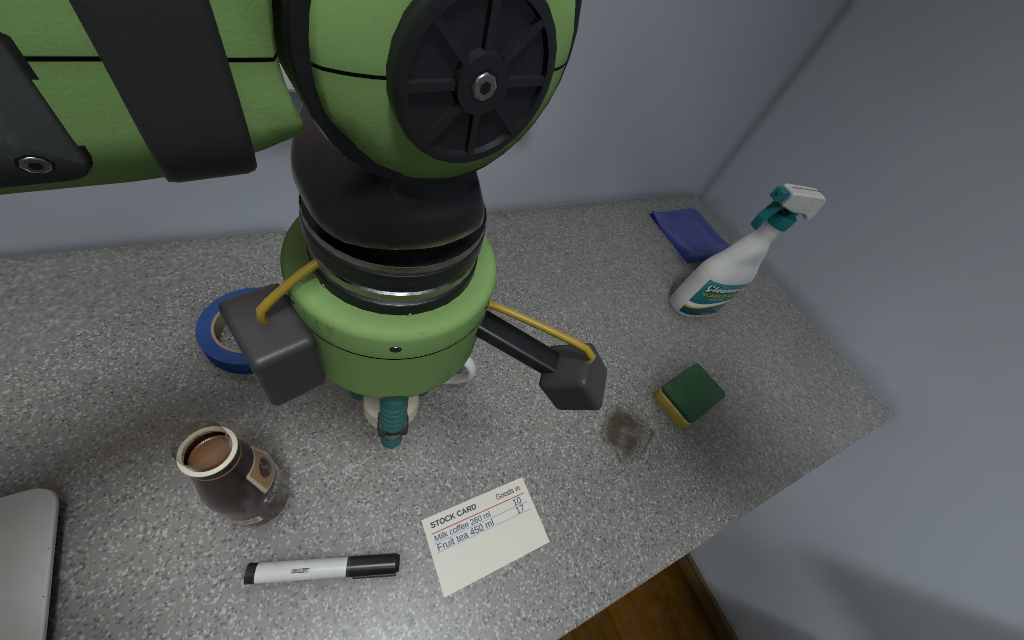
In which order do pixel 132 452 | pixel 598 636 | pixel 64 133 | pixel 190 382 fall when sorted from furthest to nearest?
1. pixel 598 636
2. pixel 190 382
3. pixel 132 452
4. pixel 64 133

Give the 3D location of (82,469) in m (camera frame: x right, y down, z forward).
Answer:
(-0.414, 0.144, 0.385)

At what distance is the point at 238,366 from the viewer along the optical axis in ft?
1.50

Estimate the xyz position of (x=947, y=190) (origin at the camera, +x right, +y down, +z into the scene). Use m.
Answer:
(0.705, -0.210, 0.647)

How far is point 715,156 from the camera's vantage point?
0.92 metres

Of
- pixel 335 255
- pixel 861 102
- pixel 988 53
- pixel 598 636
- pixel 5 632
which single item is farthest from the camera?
pixel 598 636

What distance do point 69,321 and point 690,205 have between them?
3.634 ft

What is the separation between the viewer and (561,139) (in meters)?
0.69

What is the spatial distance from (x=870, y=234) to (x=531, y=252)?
24.96 inches

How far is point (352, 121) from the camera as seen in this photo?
0.08 meters

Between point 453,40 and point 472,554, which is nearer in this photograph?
point 453,40

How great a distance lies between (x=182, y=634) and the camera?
0.34 metres

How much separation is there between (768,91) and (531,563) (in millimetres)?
963

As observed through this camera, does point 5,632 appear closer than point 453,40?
No

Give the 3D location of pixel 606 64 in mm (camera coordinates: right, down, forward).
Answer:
(144, -388, 607)

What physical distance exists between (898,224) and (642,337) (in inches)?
19.86

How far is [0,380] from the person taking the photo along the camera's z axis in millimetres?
408

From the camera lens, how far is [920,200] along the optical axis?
2.220 ft

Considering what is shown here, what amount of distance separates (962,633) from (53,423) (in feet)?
4.68

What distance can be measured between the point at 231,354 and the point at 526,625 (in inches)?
17.18

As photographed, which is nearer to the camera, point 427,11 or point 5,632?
point 427,11

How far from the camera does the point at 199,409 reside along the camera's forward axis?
44.1cm

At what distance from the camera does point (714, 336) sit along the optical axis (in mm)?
727
